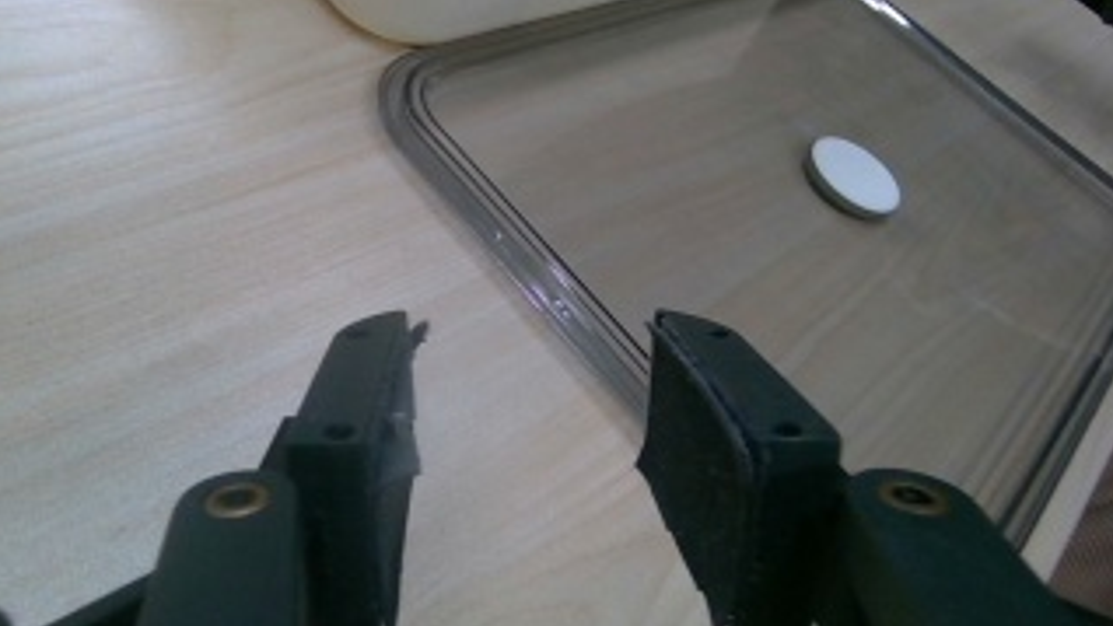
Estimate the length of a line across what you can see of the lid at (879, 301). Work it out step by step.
Real size ≈ 21.5 cm
Endpoints: (534, 25), (1070, 453)
Size in pixels = √((1070 - 534)² + (453 - 25)²) = 686 px
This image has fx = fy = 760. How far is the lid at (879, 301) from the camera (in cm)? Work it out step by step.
Distance from the camera = focal length · real size / size in pixels = 760 · 21.5 / 686 = 23.8 cm
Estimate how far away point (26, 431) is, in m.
0.138
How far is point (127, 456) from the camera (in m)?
0.141
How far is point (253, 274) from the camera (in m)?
0.172
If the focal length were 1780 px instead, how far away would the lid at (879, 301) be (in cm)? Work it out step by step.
Distance from the camera = focal length · real size / size in pixels = 1780 · 21.5 / 686 = 55.8 cm
